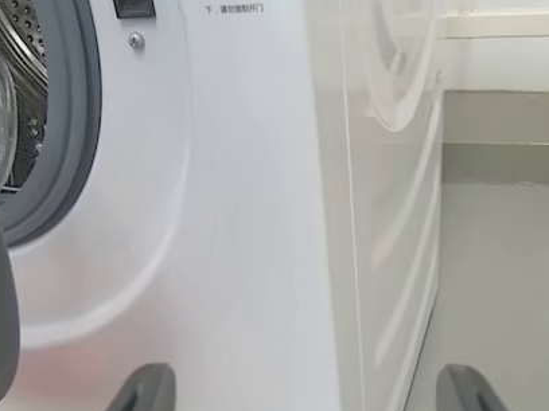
greater camera distance (pixel (137, 262), the washing machine seen at (260, 239)): Pixel (137, 262).
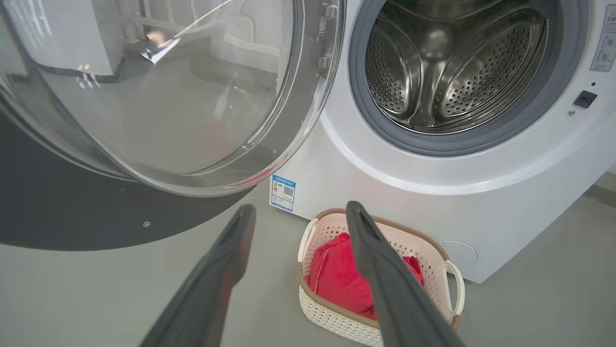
greater camera distance (pixel (517, 151), the big white front-loading washing machine seen at (432, 202)): The big white front-loading washing machine seen at (432, 202).
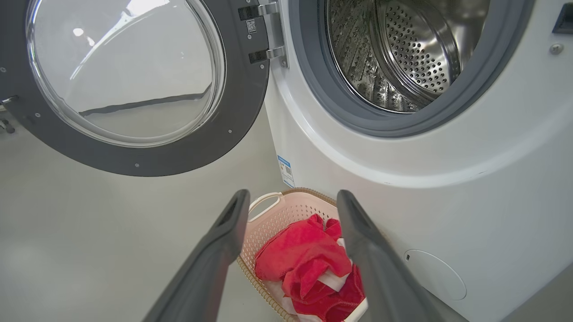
greater camera distance (the washing machine seen at (447, 178), the cream basket seen at (269, 210)): The cream basket.
